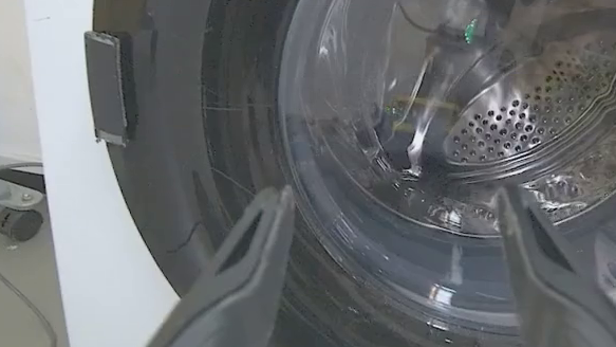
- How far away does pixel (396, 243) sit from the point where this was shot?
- Roughly 391 mm.
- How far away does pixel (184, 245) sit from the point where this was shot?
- Roughly 351 mm.
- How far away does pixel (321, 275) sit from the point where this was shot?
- Roughly 368 mm.
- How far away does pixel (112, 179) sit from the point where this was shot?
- Roughly 374 mm.
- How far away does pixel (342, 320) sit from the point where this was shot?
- Roughly 369 mm.
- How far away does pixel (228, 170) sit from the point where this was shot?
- Roughly 338 mm.
